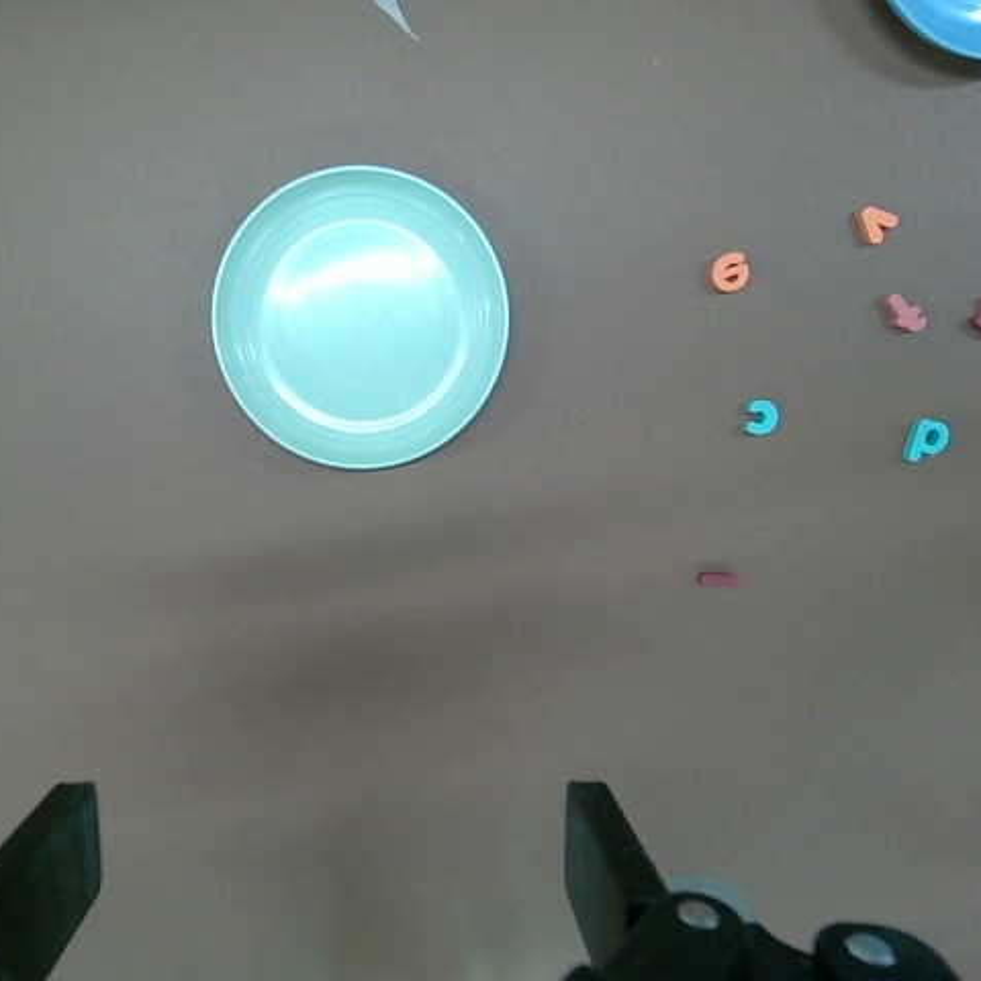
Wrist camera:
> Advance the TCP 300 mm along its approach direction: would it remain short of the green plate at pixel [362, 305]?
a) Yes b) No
a
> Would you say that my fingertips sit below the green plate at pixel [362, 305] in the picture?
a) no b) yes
b
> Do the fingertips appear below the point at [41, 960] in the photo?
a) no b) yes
a
